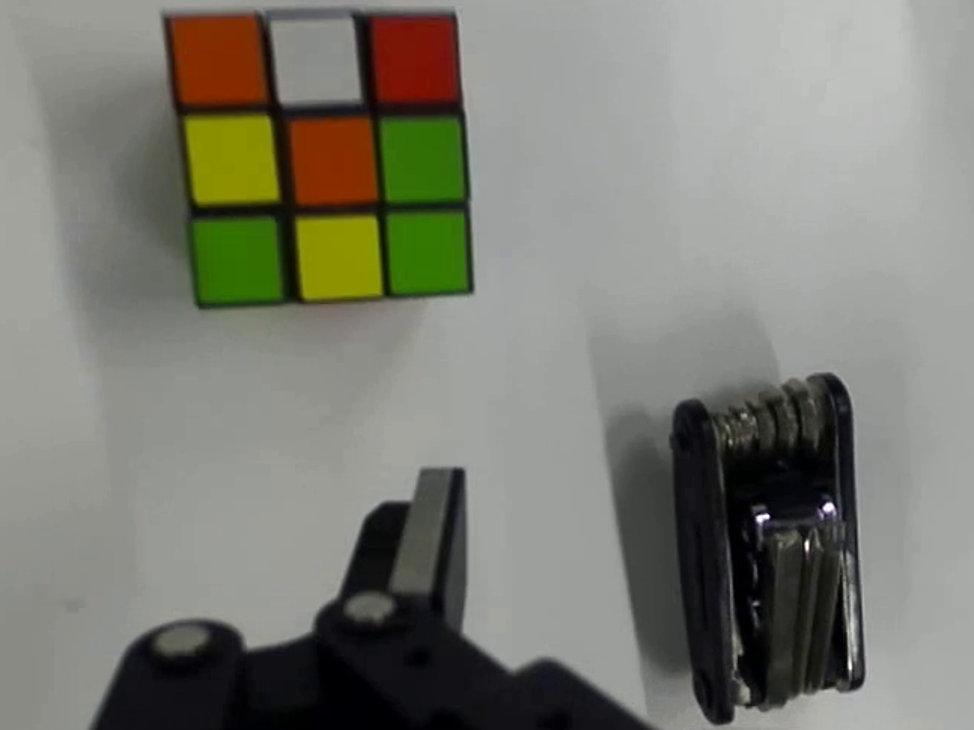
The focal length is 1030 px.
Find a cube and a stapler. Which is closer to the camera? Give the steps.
Cube: at (328, 164), depth ≈ 19.3 cm
Stapler: at (794, 571), depth ≈ 24.8 cm
Compare the depths: 19.3 < 24.8
Closer to the camera: cube
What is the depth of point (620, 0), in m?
0.253
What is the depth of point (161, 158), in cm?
23.7
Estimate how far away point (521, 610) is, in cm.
27.3
